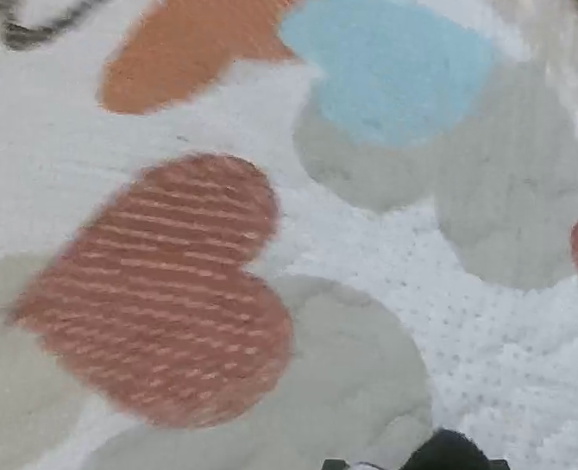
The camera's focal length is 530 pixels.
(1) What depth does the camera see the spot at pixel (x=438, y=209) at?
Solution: Its depth is about 0.182 meters.
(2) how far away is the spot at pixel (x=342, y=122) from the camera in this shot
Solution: Around 0.196 meters.
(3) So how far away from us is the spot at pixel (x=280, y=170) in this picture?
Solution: It's 0.186 meters away.
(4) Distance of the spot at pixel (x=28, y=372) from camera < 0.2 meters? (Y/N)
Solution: Y
